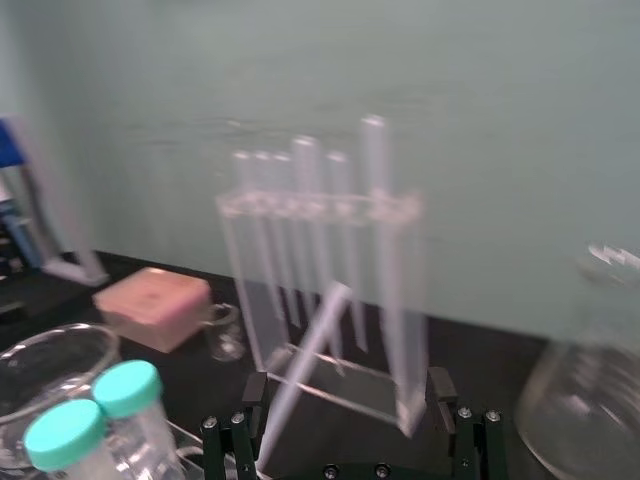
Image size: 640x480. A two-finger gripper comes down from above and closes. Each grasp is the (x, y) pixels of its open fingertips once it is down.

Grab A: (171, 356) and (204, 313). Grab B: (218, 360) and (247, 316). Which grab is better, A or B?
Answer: B

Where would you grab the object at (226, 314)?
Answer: [[198, 345], [251, 328]]

